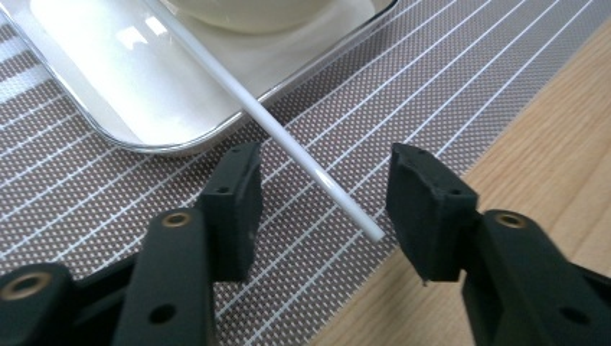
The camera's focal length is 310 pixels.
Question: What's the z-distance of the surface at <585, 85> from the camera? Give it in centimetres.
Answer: Around 14.9 cm

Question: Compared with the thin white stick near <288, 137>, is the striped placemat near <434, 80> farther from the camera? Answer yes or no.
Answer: Yes

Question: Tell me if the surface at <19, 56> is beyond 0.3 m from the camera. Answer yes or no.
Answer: No

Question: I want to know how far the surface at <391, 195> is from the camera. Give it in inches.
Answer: Around 3.9 in

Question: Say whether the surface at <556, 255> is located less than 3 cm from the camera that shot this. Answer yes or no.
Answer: No

